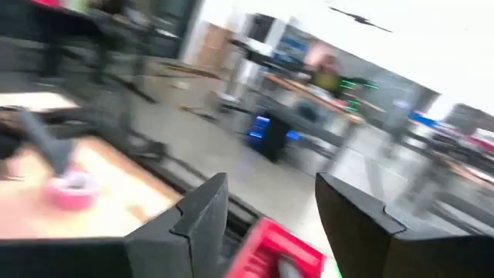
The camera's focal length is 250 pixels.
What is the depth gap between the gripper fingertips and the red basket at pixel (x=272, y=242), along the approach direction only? Around 21.5 cm to go.
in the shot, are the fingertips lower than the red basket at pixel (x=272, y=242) No.
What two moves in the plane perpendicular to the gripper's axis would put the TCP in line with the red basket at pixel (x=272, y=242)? It's 2.1 cm to the right and 23.3 cm down.
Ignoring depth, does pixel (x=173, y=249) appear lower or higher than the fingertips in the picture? In the picture, pixel (x=173, y=249) appears lower than the fingertips.
